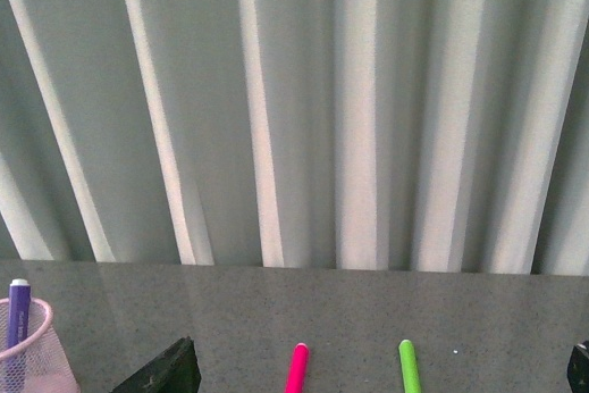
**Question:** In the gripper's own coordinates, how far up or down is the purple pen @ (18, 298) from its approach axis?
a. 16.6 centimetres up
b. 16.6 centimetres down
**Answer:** b. 16.6 centimetres down

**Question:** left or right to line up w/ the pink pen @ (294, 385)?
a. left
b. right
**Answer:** a. left

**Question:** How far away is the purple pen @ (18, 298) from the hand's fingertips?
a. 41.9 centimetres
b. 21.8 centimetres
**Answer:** a. 41.9 centimetres

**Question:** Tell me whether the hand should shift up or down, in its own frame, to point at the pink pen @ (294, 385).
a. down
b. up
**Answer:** a. down

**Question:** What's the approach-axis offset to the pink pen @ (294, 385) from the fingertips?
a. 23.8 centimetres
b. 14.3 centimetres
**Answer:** a. 23.8 centimetres

